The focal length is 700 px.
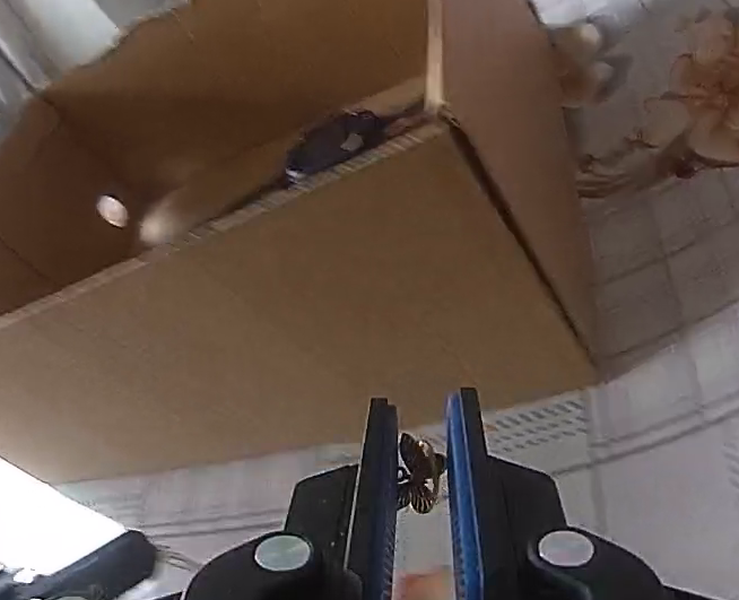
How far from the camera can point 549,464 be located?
20.4cm

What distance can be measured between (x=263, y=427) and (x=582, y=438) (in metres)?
0.113

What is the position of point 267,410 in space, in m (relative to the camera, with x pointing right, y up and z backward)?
(-0.035, -0.038, -0.236)

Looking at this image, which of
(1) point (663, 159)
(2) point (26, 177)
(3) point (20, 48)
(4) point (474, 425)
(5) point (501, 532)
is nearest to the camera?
(5) point (501, 532)

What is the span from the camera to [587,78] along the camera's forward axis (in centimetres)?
29.4

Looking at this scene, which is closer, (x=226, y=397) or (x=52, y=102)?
(x=226, y=397)

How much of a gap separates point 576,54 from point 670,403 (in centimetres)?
19.3

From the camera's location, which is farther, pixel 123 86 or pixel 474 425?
pixel 123 86

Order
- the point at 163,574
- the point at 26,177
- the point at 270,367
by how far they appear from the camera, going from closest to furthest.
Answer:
the point at 270,367 → the point at 163,574 → the point at 26,177

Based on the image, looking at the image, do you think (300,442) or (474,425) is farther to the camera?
(300,442)

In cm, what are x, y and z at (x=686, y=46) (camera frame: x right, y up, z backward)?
(13.3, 10.6, -25.7)

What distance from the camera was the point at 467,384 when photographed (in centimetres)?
21.1

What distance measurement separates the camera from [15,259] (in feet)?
1.205

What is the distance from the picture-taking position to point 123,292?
0.181m

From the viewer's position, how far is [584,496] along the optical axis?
19.2cm

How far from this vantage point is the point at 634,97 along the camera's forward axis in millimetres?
267

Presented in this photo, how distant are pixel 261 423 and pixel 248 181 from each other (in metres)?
0.198

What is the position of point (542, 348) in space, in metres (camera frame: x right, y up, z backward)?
(0.049, -0.014, -0.193)

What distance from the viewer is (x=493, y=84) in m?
0.178

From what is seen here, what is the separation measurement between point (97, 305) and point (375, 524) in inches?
5.05

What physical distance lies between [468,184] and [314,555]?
0.088m

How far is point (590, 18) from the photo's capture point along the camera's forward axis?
31.8cm
